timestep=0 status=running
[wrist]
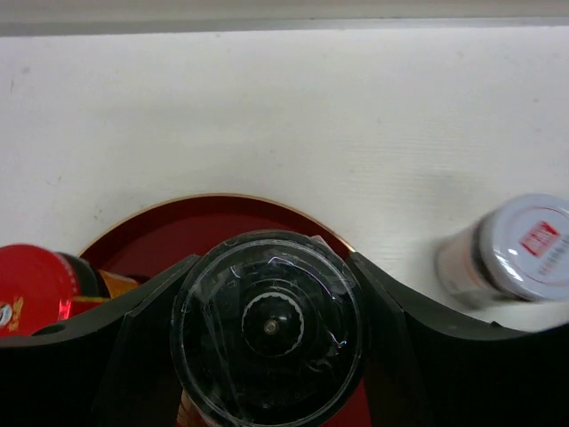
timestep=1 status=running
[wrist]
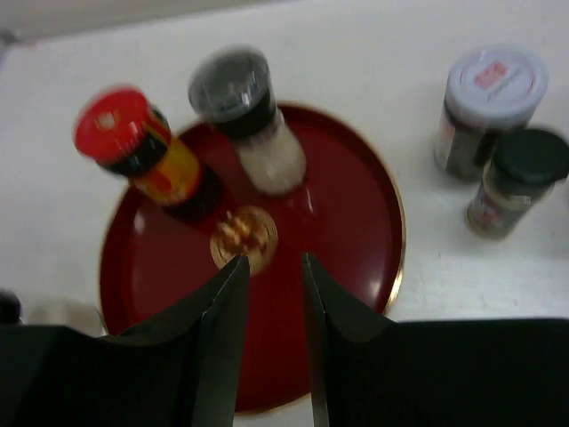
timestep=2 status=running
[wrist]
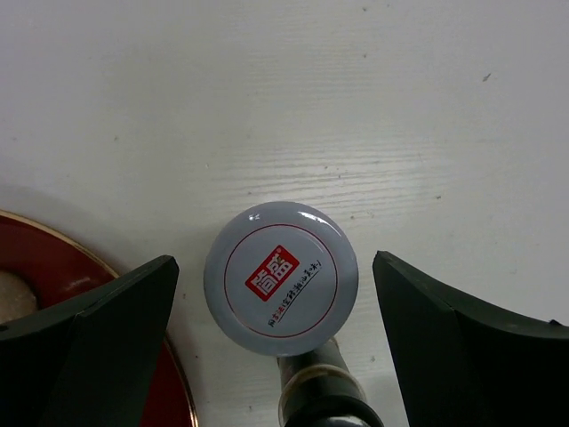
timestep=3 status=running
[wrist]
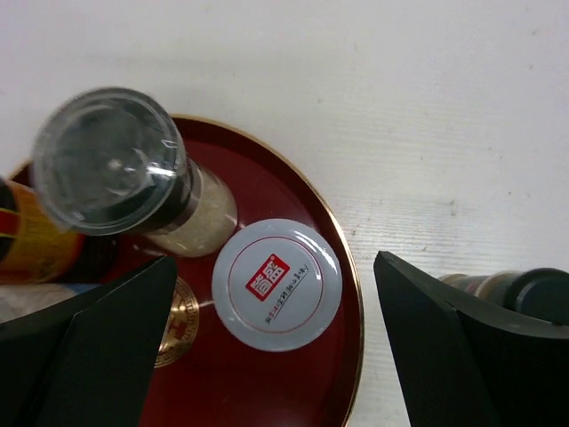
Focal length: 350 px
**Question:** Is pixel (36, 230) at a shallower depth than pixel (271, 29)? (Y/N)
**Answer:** Y.

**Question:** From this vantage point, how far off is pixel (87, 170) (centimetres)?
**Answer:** 13.8 centimeters.

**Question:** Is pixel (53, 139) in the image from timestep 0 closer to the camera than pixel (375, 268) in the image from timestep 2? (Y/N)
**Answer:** N.

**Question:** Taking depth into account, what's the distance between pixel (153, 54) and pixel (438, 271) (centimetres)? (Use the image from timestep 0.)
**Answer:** 35.4 centimeters.

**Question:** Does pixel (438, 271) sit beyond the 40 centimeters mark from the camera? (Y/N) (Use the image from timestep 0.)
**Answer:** N.

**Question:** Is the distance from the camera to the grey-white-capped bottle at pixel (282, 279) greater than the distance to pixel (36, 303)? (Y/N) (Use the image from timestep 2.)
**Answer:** N.

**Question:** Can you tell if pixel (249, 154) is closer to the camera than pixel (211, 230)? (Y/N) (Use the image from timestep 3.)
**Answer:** N.

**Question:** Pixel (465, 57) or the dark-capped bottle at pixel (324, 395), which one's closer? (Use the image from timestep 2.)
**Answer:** The dark-capped bottle at pixel (324, 395).

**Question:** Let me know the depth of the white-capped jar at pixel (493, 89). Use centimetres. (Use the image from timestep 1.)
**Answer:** 23.4 centimeters.

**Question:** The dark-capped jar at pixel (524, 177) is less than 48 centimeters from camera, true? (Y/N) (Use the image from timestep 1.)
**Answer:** Y.

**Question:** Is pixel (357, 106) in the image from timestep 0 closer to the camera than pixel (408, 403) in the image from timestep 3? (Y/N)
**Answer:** N.

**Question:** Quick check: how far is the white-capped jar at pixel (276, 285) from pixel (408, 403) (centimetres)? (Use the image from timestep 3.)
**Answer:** 7.4 centimeters.

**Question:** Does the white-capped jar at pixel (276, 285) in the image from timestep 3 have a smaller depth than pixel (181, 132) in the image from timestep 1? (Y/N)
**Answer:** Y.

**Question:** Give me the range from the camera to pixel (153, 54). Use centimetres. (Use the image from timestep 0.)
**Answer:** 37.1 centimeters.

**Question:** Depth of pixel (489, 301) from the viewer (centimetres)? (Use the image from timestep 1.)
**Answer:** 27.0 centimeters.

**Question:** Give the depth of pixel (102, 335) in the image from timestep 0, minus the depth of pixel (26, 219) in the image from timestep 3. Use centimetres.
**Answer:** -10.9 centimeters.

